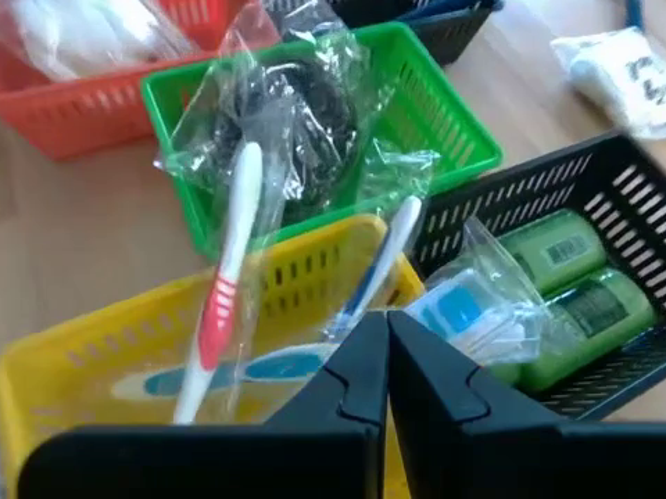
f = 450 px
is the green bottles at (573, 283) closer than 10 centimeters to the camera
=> No.
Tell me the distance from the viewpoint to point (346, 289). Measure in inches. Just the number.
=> 7.4
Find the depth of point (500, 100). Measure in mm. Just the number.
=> 329
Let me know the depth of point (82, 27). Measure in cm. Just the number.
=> 24.3
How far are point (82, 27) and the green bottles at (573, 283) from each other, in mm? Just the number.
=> 295
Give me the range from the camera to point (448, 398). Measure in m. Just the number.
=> 0.063
